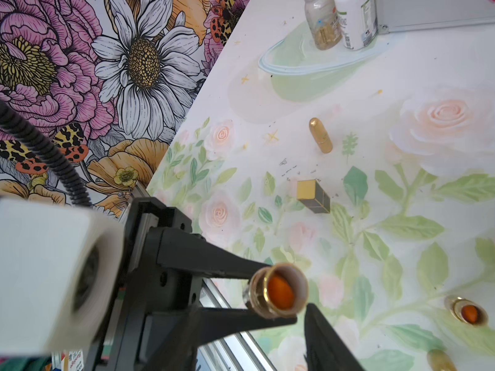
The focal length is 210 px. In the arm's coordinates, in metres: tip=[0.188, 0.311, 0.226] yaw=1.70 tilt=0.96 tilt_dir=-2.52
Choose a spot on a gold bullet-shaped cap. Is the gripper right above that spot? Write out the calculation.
Gold bullet-shaped cap: pixel (317, 128)
Where the gripper would land: (346, 288)
Offset right in the picture ≈ 0.000 m
Offset up in the picture ≈ 0.190 m
Picture right, in the arm's axes = (cos(yaw), sin(yaw)) = (cos(1.70), sin(1.70)) = (-0.129, 0.992)
Picture up, in the arm's axes = (-sin(yaw), cos(yaw)) = (-0.992, -0.129)
Move = offset right · picture right + offset up · picture up = 0.000 · (-0.129, 0.992) + 0.190 · (-0.992, -0.129) = (-0.188, -0.025) m
Goal = tip + move = (0.188, 0.311) + (-0.188, -0.025) = (0.000, 0.286) m
Length of the move = √((-0.188)² + (-0.025)²) = 0.190 m
Lined up (within 0.02 m)? 0.190 ≥ 0.02, so no
